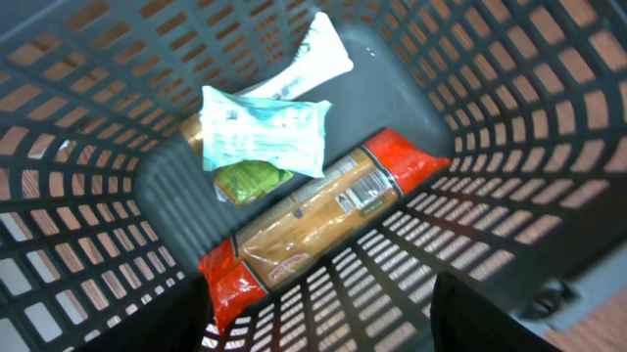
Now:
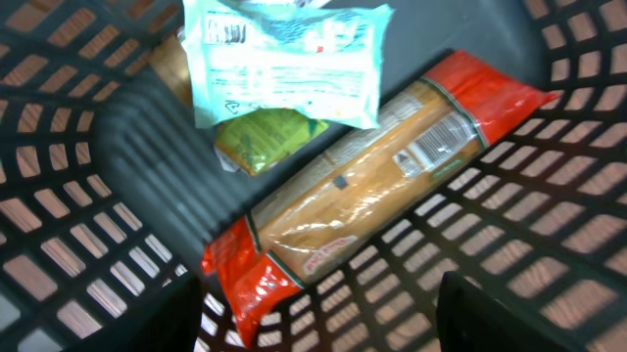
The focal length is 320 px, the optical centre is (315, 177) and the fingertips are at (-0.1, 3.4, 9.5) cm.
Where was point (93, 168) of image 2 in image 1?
[131, 196]
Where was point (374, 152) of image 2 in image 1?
[322, 194]
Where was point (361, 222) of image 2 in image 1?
[312, 243]
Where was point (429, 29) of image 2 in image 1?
[369, 114]
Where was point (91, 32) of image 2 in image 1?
[148, 111]
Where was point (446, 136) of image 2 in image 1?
[372, 184]
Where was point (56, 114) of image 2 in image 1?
[117, 158]
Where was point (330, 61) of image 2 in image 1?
[290, 132]
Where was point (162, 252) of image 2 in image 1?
[168, 259]
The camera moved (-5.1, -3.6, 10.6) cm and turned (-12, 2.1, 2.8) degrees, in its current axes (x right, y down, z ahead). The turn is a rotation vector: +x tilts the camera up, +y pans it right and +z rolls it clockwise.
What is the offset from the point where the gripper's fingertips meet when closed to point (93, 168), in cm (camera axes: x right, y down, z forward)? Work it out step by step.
Same point in image 1: (131, 196)
Lens distortion: small
Without the rotation = (131, 196) rotated by (12, -2.1, -2.8) degrees = (113, 138)
Disparity in y = 138 - 168 = -30 px
Pixels from centre = 138 - 177 = -39 px
Depth = (focal length * move down - pixels from centre * move ahead) / disparity = (320 * (-3.6) - (-39) * 10.6) / (-30) = (-1152 - (-413.4)) / (-30) = -738.6 / (-30) = 24.6 cm
Right of the camera: about -17.3 cm
Down from the camera: about -0.7 cm
From the fingertips = (right, down, depth) - fingertips = (-17.3, -0.7, 24.6) - (-0.1, 3.4, 9.5) = (-17.2, -4.1, 15.1) cm
Between the fingers? no
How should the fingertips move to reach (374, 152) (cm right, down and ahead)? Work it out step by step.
Same point in image 1: (322, 194)
Lens distortion: small
Without the rotation = (322, 194) rotated by (12, -2.1, -2.8) degrees = (309, 126)
Disparity in x = 309 - 374 = -65 px
Pixels from centre = 309 - 315 = -6 px
Depth = (focal length * move right - pixels from centre * move ahead) / disparity = (320 * (-5.1) - (-6) * 10.6) / (-65) = (-1632 - (-63.6)) / (-65) = -1568.4 / (-65) = 24.1 cm
Right of the camera = (x - centre x) * depth / focal length = (374 - 315) * 24.1 / 320 = 4.4 cm
Down from the camera = (y - centre y) * depth / focal length = (152 - 177) * 24.1 / 320 = -1.9 cm
From the fingertips = (right, down, depth) - fingertips = (4.4, -1.9, 24.1) - (-0.1, 3.4, 9.5) = (4.5, -5.3, 14.6) cm
Between the fingers? no
